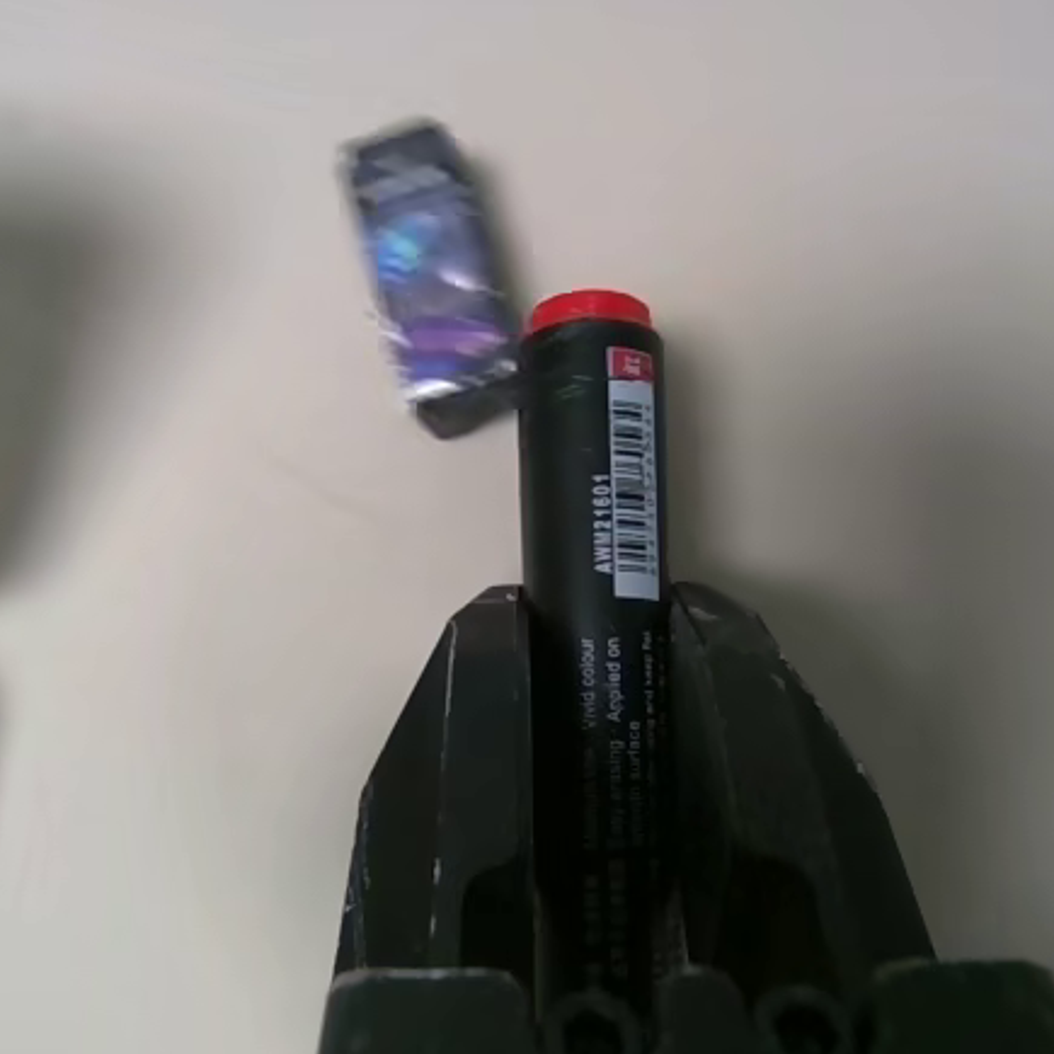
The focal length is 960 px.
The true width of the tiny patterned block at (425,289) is 19 mm.
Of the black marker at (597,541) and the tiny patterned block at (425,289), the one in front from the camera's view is the black marker.
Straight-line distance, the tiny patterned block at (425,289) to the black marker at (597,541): 47 mm.
